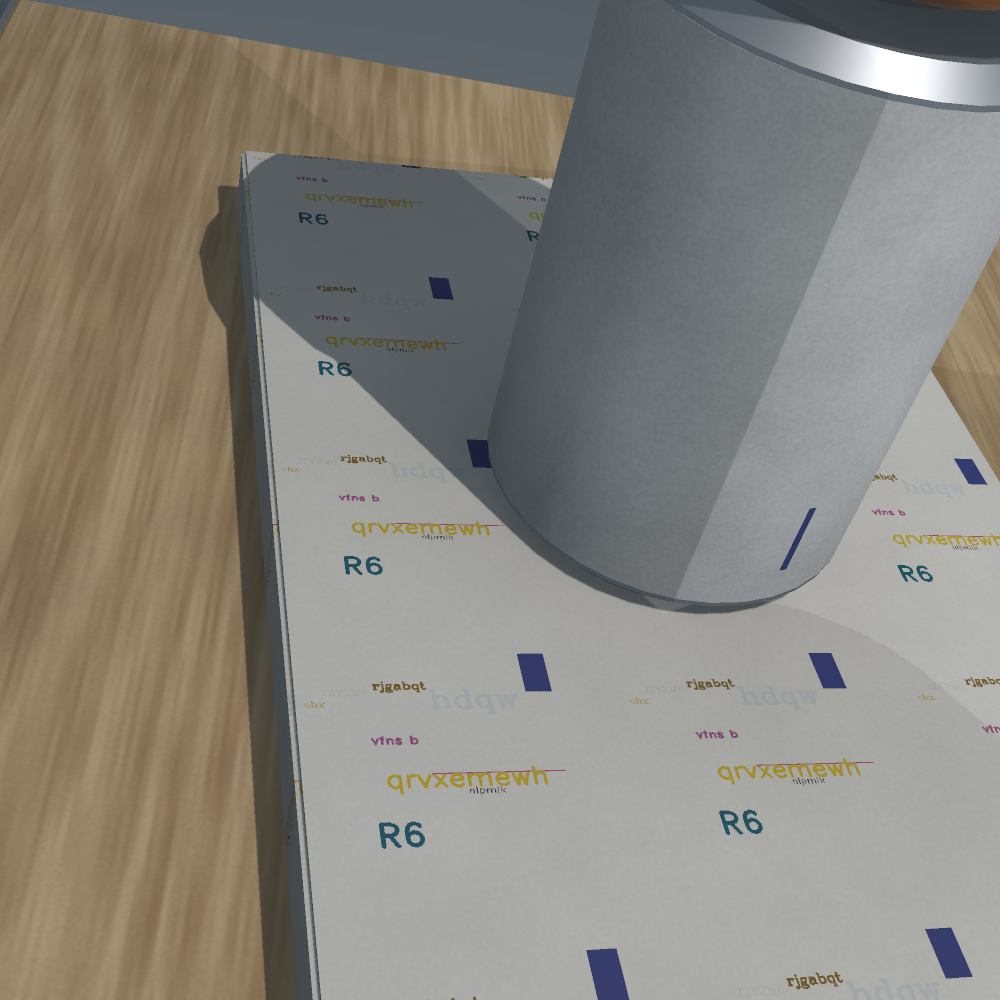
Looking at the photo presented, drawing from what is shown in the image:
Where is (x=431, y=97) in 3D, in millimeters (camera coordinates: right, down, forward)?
(-21, -121, 420)

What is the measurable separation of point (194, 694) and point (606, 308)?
0.319 feet

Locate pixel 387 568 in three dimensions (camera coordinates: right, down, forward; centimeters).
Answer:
(-2.0, 1.2, 25.3)

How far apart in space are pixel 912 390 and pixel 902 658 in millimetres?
55

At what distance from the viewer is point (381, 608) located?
24.5 cm

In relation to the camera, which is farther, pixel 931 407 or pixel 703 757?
pixel 931 407

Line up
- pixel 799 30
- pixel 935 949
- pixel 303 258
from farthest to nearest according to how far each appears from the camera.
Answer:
pixel 303 258, pixel 935 949, pixel 799 30

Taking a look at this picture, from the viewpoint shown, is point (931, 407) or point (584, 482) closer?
point (584, 482)

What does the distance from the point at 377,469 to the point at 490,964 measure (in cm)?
10.4

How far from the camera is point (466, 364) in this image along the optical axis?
0.301m

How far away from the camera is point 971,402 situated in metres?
0.360

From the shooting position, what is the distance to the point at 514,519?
0.883 feet

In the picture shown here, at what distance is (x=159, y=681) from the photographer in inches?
9.61

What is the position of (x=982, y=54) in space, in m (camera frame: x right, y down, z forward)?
(0.067, -0.062, 0.194)

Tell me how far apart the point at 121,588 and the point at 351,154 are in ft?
0.568

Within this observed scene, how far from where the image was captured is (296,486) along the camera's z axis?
10.37 inches

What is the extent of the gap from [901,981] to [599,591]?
0.278 feet

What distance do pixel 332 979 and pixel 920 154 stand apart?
0.140 m

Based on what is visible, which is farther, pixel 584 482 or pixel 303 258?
pixel 303 258

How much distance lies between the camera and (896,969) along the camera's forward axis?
0.214 m

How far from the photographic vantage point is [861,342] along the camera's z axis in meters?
0.218

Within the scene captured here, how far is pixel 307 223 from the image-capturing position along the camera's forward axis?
328mm

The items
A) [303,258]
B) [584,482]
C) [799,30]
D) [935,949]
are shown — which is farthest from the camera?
[303,258]
